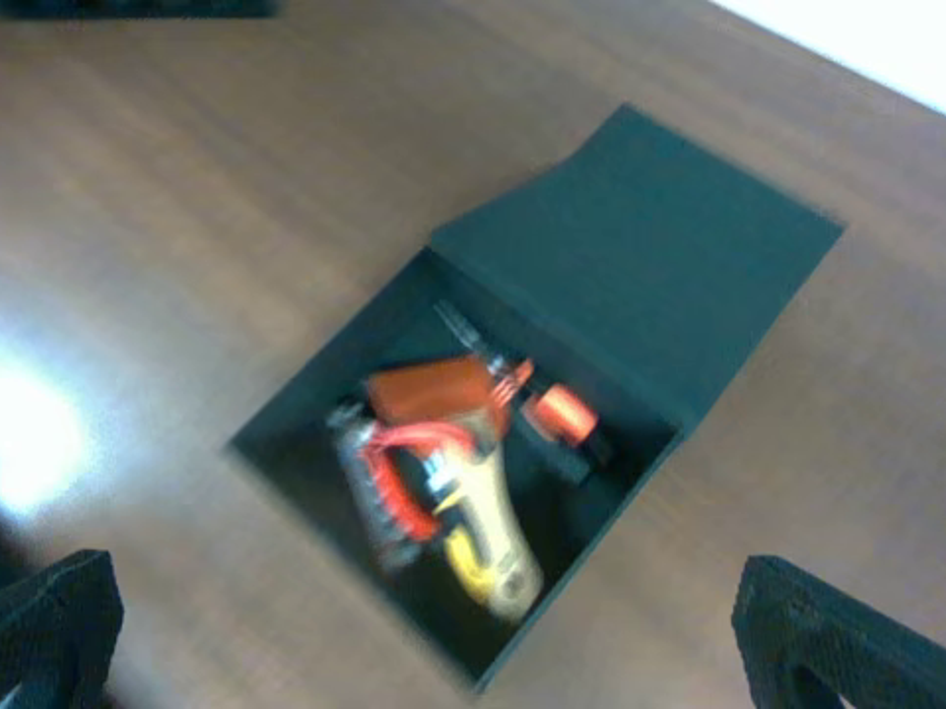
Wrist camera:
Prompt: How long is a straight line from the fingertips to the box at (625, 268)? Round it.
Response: 37 centimetres

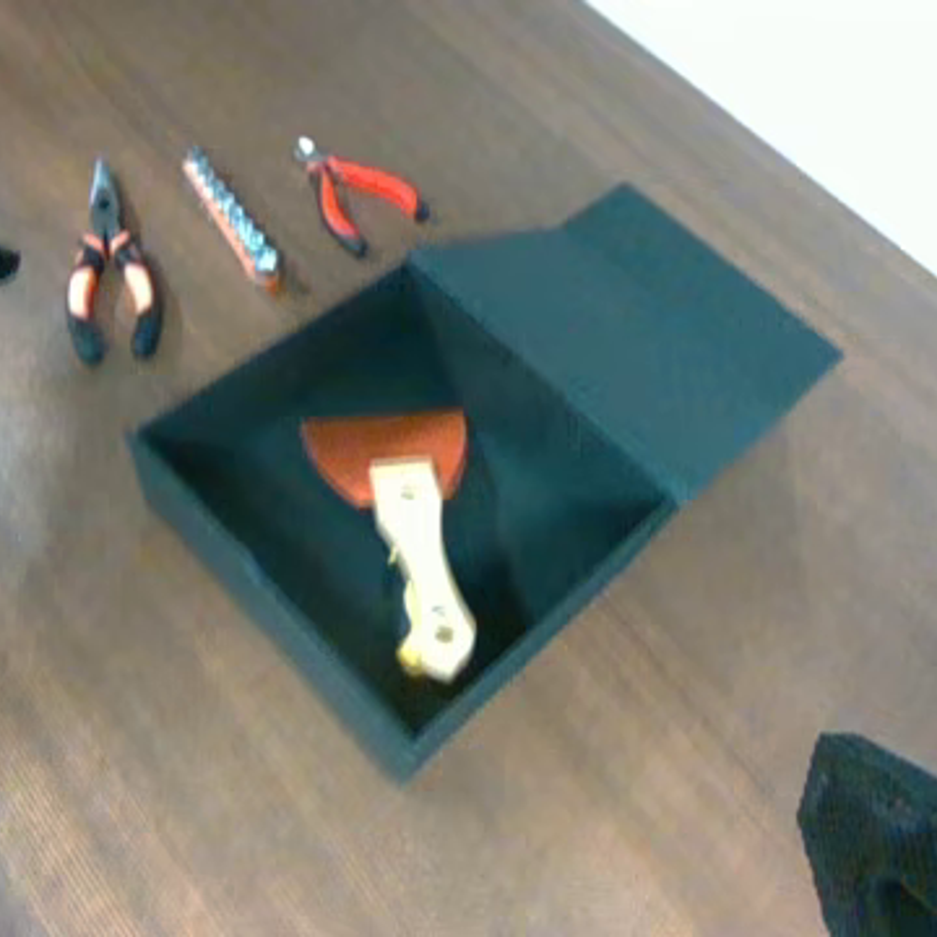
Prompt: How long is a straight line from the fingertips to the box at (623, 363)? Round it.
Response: 42 centimetres

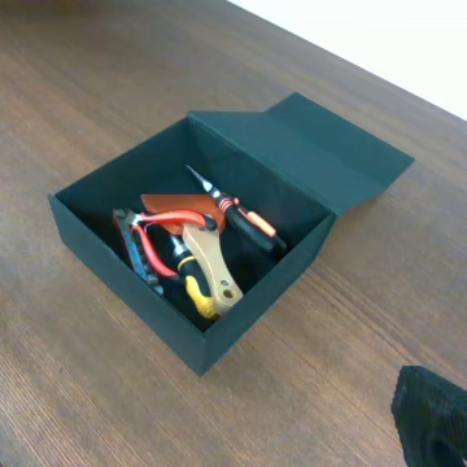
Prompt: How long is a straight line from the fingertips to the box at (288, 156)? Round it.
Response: 40 centimetres

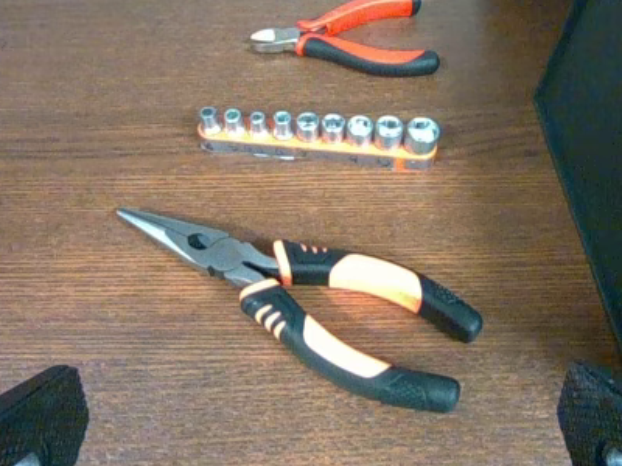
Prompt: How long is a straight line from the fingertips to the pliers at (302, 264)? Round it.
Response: 12 centimetres

